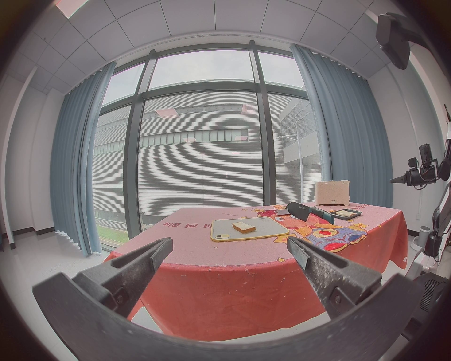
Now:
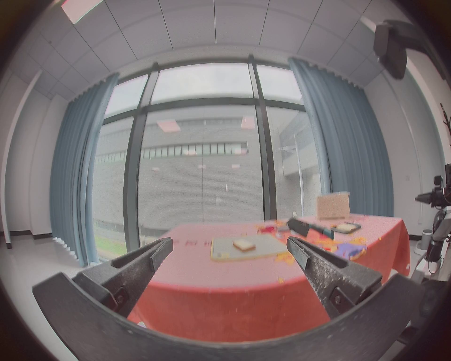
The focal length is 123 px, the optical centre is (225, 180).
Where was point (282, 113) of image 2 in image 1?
[284, 101]
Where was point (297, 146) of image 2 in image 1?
[298, 133]
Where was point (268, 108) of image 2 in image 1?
[269, 95]
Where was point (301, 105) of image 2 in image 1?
[303, 92]
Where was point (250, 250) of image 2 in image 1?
[250, 232]
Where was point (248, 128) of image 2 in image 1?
[249, 115]
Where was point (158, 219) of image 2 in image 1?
[158, 207]
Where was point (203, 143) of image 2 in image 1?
[203, 130]
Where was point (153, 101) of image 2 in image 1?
[150, 89]
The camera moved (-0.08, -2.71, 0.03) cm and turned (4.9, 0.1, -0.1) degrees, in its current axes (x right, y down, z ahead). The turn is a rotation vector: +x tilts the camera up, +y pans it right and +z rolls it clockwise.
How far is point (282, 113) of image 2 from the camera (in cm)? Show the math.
In image 1: (284, 101)
Lens distortion: too large to triangulate
Estimated depth ≈ 127.1 cm
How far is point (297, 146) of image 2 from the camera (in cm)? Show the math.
In image 1: (298, 133)
Lens distortion: too large to triangulate
Estimated depth ≈ 123.7 cm
